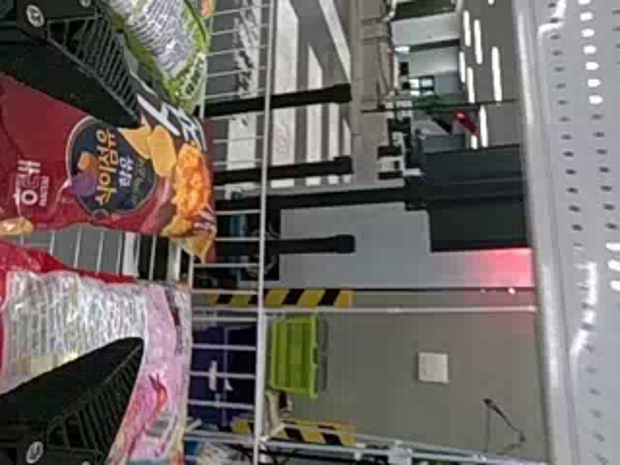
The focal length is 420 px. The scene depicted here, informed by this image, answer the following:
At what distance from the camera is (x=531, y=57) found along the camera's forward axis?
1.292ft

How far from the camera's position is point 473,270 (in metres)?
1.96

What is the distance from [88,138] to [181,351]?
0.605 ft

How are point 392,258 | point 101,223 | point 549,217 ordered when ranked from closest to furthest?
point 101,223
point 549,217
point 392,258

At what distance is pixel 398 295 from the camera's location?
2.05 metres

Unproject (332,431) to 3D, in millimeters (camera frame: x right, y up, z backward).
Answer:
(97, -873, -1845)

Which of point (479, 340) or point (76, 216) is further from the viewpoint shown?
point (479, 340)

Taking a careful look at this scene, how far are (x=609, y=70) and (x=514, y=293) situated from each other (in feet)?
5.60

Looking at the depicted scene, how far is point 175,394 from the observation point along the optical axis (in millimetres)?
334

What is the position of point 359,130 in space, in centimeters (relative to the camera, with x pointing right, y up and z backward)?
(82.0, 169.7, -701.0)

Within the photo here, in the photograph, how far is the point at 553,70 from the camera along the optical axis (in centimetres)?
38.6

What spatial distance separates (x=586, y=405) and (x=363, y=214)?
1.86m

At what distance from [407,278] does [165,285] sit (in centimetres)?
179.0

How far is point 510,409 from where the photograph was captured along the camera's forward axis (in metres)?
1.79

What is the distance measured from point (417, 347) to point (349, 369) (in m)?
0.34

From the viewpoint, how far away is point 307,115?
4287 mm

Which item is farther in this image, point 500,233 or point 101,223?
point 500,233

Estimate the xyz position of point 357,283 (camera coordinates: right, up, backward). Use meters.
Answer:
(0.236, -0.257, -2.111)

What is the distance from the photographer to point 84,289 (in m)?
0.27

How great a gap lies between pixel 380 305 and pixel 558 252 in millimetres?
1747

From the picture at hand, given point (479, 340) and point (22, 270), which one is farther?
point (479, 340)

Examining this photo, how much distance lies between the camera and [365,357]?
2021 millimetres

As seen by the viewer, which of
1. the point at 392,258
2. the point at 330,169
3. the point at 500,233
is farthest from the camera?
the point at 392,258
